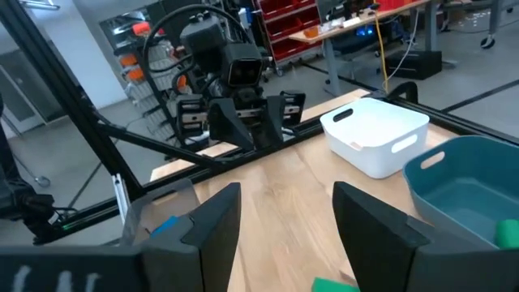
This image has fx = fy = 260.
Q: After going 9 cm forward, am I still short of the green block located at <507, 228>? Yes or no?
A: Yes.
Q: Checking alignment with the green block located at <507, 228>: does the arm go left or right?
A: Right.
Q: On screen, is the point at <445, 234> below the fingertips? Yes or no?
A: Yes.
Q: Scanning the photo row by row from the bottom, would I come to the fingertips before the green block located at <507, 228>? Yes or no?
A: No.
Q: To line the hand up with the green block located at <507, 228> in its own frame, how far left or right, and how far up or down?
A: 28.9 cm to the right and 14.8 cm down.
